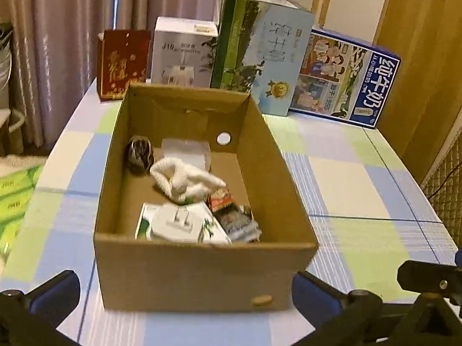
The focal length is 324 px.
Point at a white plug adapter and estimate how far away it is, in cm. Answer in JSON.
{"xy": [178, 222], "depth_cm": 38.3}
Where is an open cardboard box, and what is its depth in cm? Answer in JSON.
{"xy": [204, 271], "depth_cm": 30.3}
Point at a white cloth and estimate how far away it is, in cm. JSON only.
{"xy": [184, 180], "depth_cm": 47.4}
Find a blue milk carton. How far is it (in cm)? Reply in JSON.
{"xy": [346, 80], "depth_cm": 71.9}
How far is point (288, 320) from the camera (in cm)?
36.8
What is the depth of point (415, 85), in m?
0.810
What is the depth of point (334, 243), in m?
0.479
